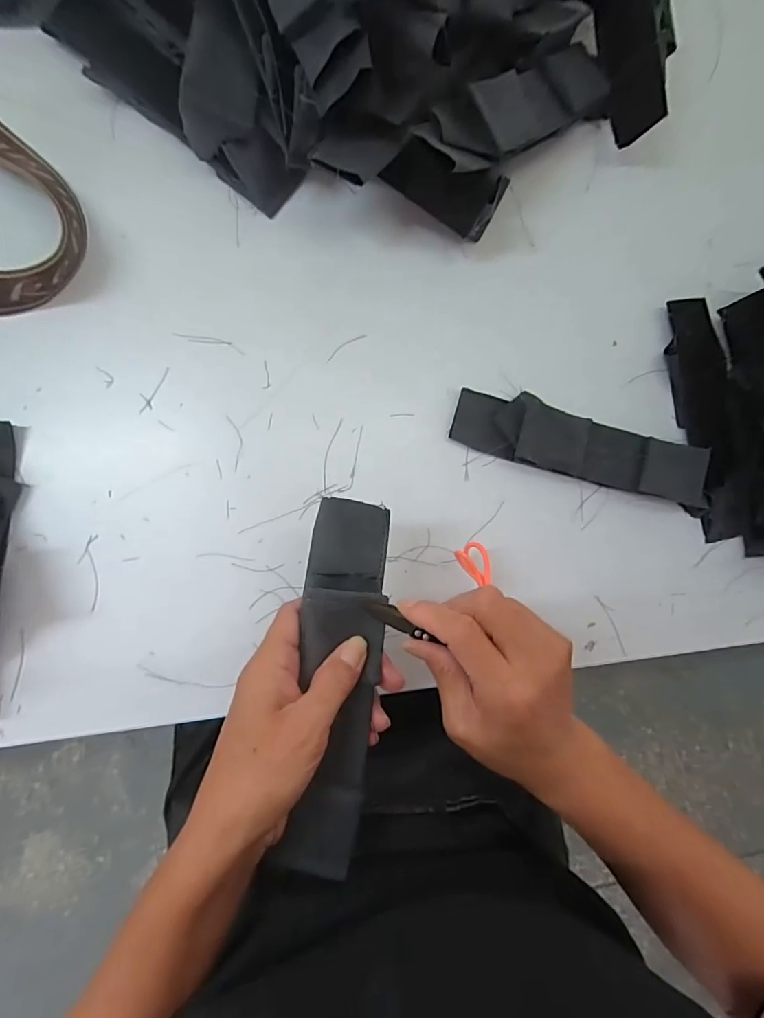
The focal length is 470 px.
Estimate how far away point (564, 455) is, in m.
0.351
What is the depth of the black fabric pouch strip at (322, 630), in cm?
25.9
